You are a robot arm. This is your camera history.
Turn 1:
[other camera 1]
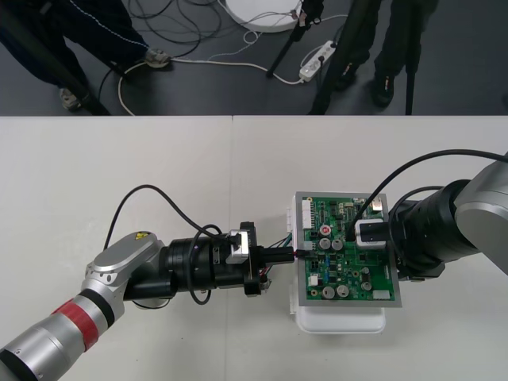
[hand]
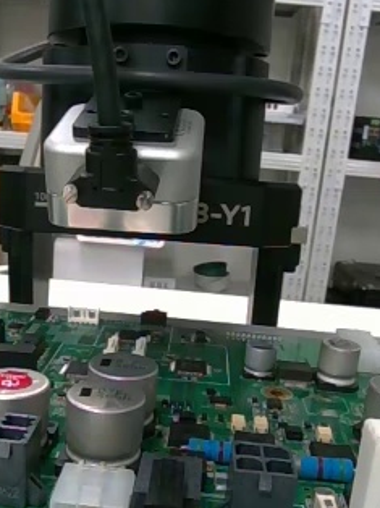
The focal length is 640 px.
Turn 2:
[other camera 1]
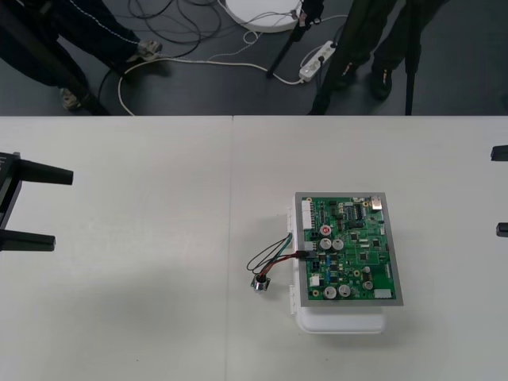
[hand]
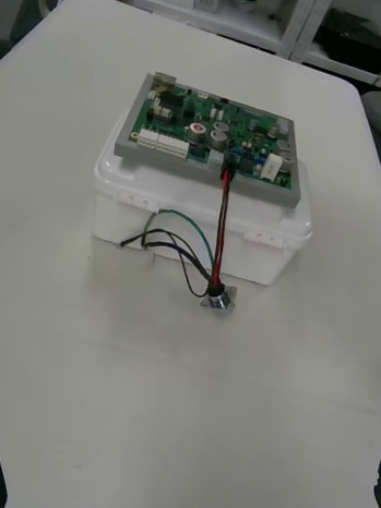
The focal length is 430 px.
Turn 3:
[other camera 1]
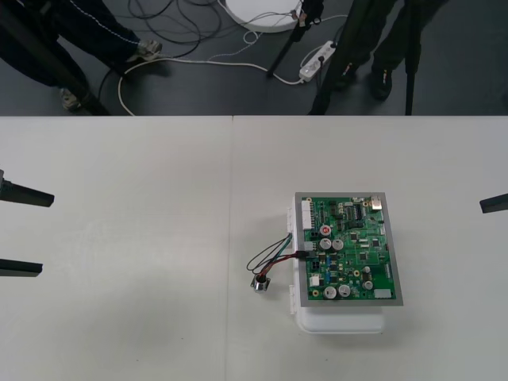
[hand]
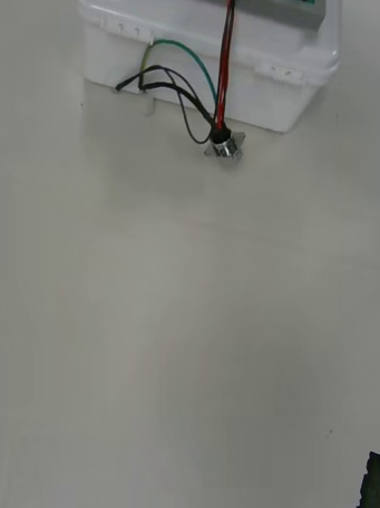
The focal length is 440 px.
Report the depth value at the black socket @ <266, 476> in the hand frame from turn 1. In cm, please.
12.6

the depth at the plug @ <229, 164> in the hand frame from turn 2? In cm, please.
43.2

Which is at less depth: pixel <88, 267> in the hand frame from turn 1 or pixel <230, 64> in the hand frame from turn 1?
pixel <230, 64> in the hand frame from turn 1

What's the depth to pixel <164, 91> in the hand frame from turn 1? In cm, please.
19.6

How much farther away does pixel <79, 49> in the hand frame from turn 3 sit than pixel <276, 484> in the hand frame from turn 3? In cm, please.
14.9

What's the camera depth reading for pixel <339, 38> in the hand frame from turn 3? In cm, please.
41.9

